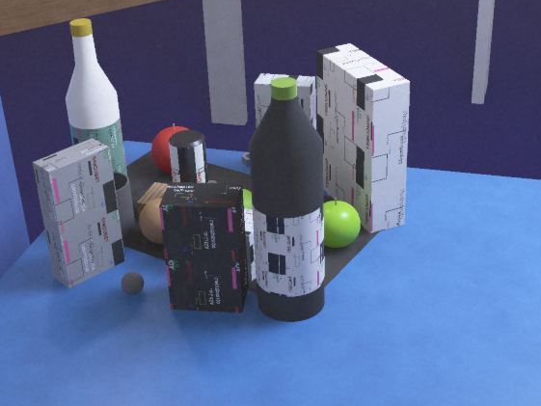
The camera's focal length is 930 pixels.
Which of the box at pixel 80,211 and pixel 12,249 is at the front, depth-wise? box at pixel 80,211
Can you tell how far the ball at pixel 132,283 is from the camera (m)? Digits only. 1.23
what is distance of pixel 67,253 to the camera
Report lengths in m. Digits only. 1.25
